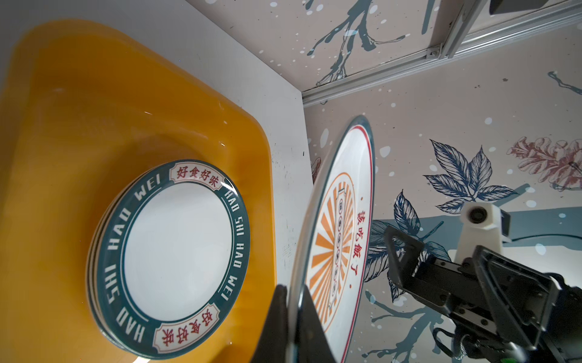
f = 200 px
From where the picture was taken, the spot at (287, 168) is about 53.1 cm away.
The spot at (486, 201) is at a depth of 53.3 cm.
Of the pair the spot at (94, 293) and the spot at (277, 64), the one farther out is the spot at (277, 64).
In the real scene, the spot at (94, 293) and the spot at (397, 53) are separated by 73.3 cm, point to point.
